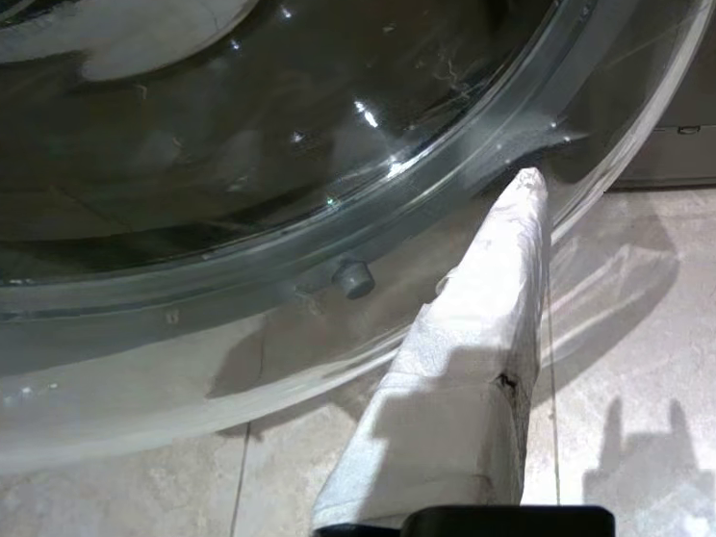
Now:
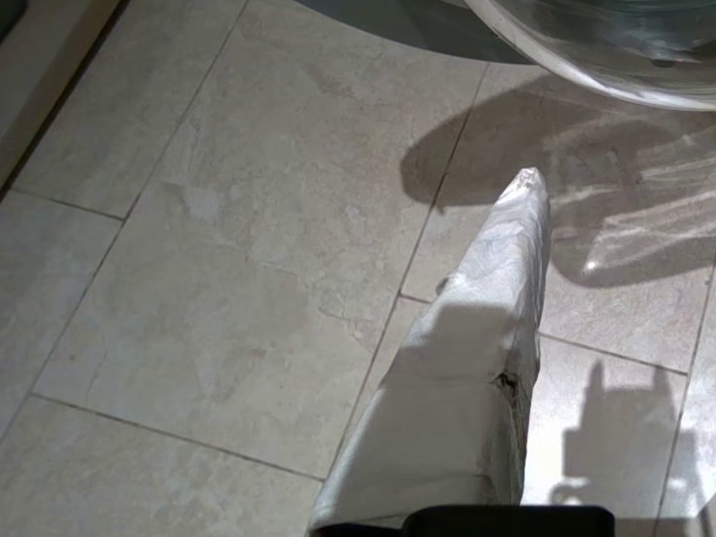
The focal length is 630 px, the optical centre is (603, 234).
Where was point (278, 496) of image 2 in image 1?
out of view
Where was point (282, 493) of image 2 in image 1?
out of view
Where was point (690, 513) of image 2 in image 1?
out of view
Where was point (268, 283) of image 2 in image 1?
out of view
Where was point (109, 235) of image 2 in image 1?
out of view
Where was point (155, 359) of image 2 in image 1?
out of view
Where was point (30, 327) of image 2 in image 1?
out of view
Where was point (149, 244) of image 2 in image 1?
out of view
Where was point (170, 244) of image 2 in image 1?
out of view
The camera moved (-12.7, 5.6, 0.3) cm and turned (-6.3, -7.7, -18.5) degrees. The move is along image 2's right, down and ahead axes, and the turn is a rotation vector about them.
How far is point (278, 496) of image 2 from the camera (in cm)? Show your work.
Same point in image 1: out of view, so can't triangulate
Estimated depth ≈ 62.2 cm
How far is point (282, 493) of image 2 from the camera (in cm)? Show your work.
Same point in image 1: out of view, so can't triangulate
Estimated depth ≈ 62.3 cm
